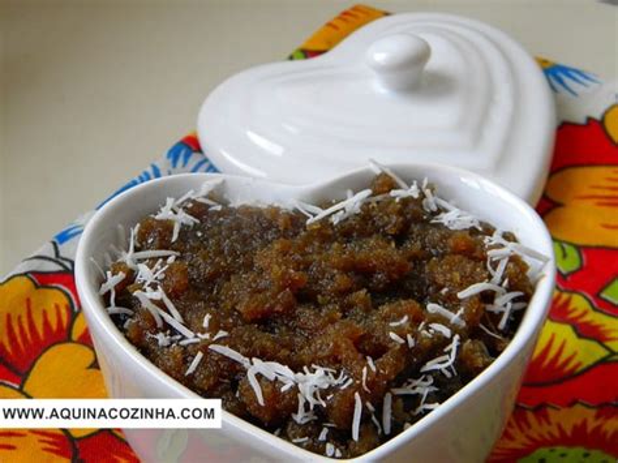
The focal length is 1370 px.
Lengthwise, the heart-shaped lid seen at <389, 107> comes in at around 108 millimeters.
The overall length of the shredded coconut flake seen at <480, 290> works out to 10 millimeters.
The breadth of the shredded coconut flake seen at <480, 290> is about 2 millimeters.
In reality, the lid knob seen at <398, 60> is 18 millimeters wide.
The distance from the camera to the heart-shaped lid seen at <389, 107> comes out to 416 millimeters.
